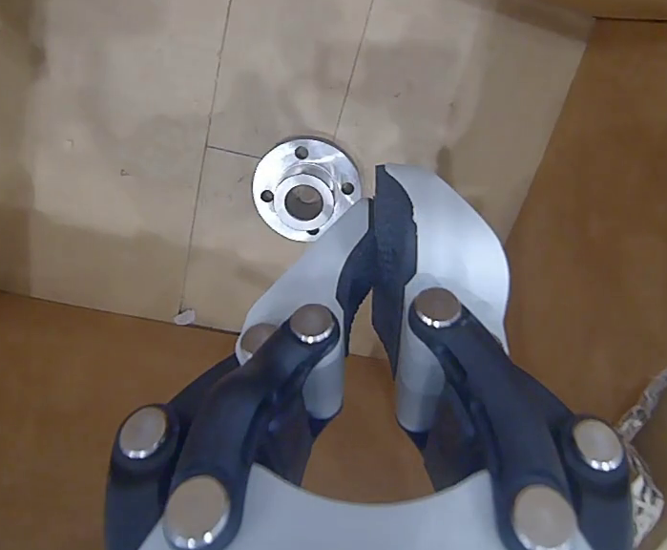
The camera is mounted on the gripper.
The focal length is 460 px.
**What's the distance from my viewpoint to the round metal flange at pixel (307, 189)?**
About 23.2 centimeters.

**Tell me how far into the scene pixel (68, 229) sits, measured from the camera.**
About 25.1 centimeters.

**Determine the distance from pixel (319, 392) to the round metal flange at pixel (307, 189).**
About 15.7 centimeters.

**Give the range difference of pixel (386, 134) relative to pixel (319, 392).**
About 13.5 centimeters.

**camera to pixel (460, 120) distance pls**
About 22.1 centimeters.

**Tell me how far into the scene pixel (137, 81) sits, measured from the camera.**
About 21.3 centimeters.

